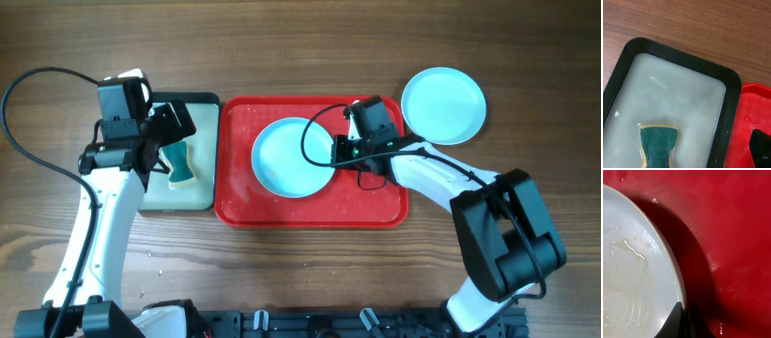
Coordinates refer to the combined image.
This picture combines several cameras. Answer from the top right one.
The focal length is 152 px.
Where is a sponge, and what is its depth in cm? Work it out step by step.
Pixel: (658, 144)
Edge pixels: (640, 146), (674, 146)
Apparent size = 674 - 640 = 34 px
Actual size ≈ 4.7 cm
Depth = focal length · actual size / apparent size = 152 · 4.7 / 34 = 21.0 cm
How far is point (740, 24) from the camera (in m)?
0.307
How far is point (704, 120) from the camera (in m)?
0.249
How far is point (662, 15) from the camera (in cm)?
29.5
